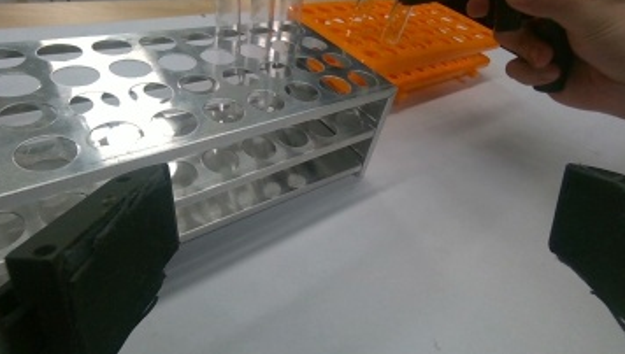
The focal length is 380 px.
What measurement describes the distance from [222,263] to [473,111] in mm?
307

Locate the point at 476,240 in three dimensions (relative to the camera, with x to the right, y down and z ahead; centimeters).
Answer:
(11.0, 4.3, 25.2)

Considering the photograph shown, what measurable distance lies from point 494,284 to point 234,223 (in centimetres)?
16.0

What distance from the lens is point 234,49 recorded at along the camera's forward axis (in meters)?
0.220

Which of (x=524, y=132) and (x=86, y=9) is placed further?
(x=86, y=9)

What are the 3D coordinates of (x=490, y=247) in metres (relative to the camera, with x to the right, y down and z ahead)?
(0.119, 0.047, 0.250)

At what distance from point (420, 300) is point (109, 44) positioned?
0.710 feet

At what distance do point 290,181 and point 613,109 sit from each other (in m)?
0.249

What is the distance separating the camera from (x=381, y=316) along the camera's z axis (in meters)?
0.198

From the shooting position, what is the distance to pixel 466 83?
0.437m

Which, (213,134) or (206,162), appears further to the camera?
(206,162)

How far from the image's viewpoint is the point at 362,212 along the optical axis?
0.819ft

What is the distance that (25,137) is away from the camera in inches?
5.51

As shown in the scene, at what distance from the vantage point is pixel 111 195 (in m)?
0.071

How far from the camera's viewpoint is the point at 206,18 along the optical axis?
1.379 feet

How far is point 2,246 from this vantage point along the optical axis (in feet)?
0.453

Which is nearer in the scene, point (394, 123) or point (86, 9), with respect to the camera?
point (394, 123)

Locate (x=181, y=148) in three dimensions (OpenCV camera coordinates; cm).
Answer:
(-5.3, -1.2, 15.5)

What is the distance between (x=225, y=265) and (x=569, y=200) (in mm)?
161

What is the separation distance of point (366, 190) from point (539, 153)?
7.94 inches

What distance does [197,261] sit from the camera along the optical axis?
20.0 centimetres

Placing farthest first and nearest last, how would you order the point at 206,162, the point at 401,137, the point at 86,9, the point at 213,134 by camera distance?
the point at 86,9 > the point at 401,137 > the point at 206,162 > the point at 213,134

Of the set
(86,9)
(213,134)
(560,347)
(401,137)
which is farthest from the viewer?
(86,9)
